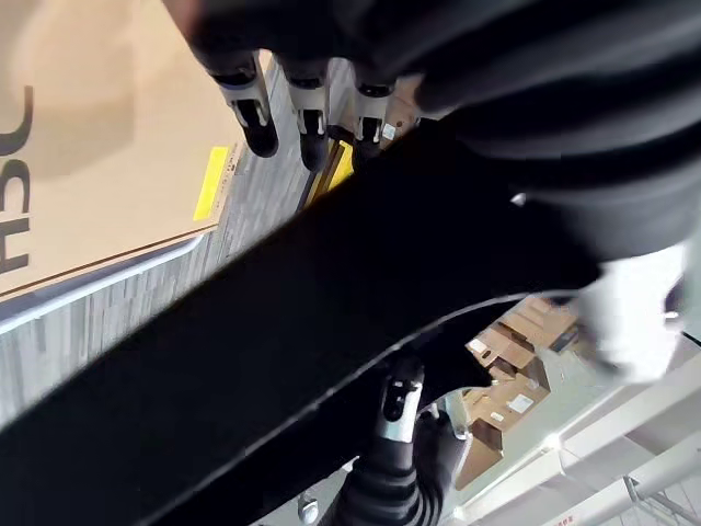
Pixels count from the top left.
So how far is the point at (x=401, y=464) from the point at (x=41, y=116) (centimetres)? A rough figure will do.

30 cm

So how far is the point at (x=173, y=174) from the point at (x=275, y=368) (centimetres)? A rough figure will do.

31 cm

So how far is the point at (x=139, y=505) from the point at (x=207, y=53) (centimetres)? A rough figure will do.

14 cm

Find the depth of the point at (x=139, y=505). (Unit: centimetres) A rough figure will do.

11 cm

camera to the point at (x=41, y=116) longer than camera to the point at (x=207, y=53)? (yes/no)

yes

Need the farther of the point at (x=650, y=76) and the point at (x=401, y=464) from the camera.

the point at (x=401, y=464)

